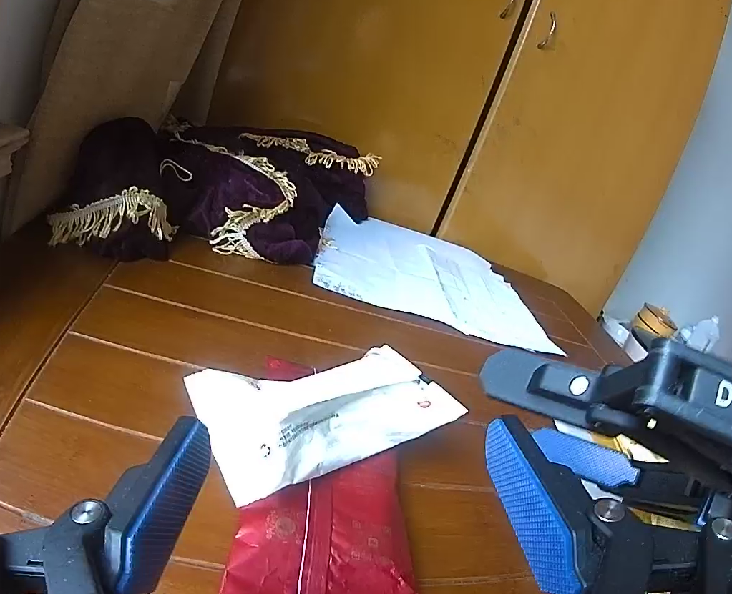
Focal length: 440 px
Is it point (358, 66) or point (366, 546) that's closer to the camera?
point (366, 546)
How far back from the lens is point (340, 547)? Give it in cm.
15.8 cm
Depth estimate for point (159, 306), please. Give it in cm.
28.2 cm
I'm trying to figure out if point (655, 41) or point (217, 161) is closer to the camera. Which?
point (217, 161)
